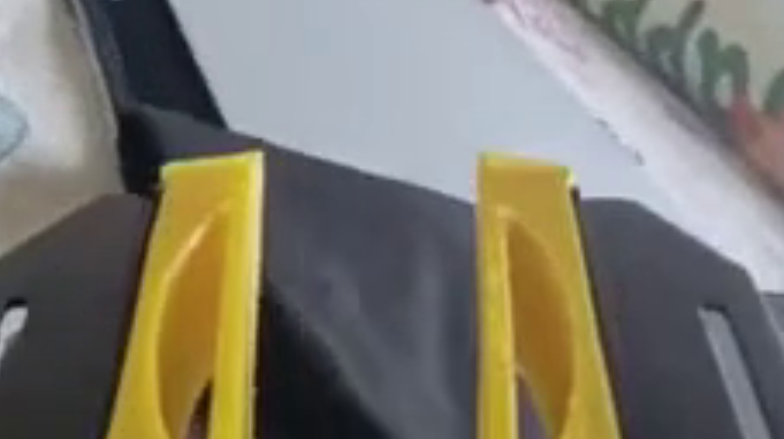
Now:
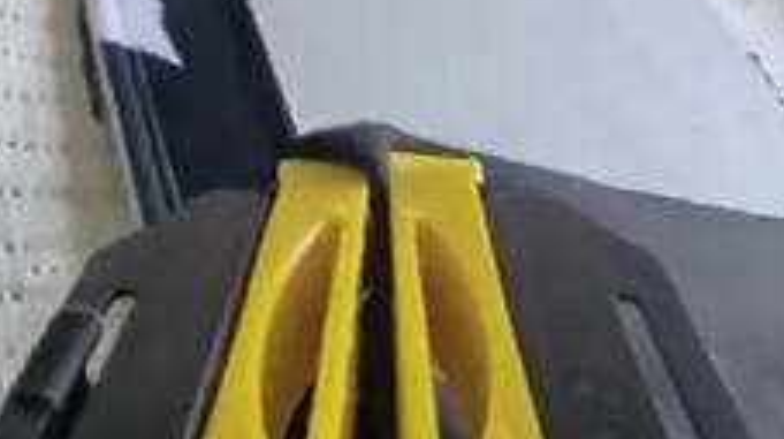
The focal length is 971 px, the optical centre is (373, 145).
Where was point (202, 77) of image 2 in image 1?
[133, 9]
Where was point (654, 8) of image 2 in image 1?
[495, 69]
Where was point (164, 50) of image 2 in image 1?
out of view
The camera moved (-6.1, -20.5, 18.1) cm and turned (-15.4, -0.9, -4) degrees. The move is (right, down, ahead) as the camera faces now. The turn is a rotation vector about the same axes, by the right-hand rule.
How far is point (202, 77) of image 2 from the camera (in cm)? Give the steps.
Same point in image 1: (133, 9)
Lens distortion: small
Corrected for the turn = (133, 9) rotated by (15.4, 0.9, 4) degrees = (151, -291)
Shift in y = -291 - 77 = -368 px
Pixels from centre = -291 - 145 = -436 px
Depth = (focal length * move down - pixels from centre * move ahead) / shift = (971 * (-20.5) - (-436) * 18.1) / (-368) = (-19905.5 - (-7891.6)) / (-368) = -12013.9 / (-368) = 32.6 cm
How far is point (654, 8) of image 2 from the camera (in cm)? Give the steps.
Same point in image 1: (495, 69)
Lens distortion: too large to triangulate
Depth by eye ~ 68.0 cm
